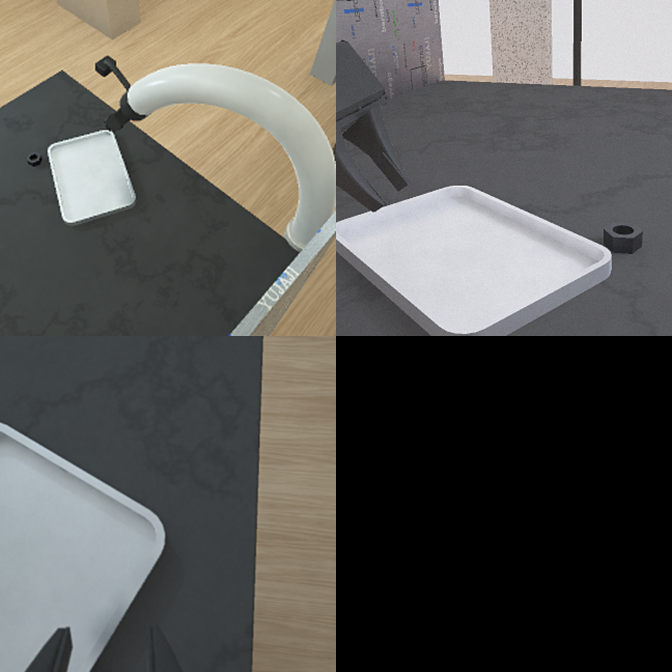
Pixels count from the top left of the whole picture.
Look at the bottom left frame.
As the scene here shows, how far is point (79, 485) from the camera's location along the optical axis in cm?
24.7

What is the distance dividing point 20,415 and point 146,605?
18.7 cm

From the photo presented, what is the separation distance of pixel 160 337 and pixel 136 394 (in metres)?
0.057

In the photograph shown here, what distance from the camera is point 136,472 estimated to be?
0.254 metres

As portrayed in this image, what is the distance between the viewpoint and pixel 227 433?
0.263 m

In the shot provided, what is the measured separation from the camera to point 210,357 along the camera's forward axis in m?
0.278

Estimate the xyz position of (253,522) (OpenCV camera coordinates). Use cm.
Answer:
(6.4, 1.4, 24.7)

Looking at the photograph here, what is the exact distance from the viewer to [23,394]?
26.7cm

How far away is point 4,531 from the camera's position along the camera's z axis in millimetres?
237

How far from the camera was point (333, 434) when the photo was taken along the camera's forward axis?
1.001 m

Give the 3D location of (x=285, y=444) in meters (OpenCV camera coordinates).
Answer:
(0.346, -0.175, 0.990)

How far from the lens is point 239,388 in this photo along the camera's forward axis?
27.2 cm

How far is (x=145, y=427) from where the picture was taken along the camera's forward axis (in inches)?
10.32

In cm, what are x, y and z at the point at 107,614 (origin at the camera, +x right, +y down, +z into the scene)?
(-4.4, 8.1, 22.5)
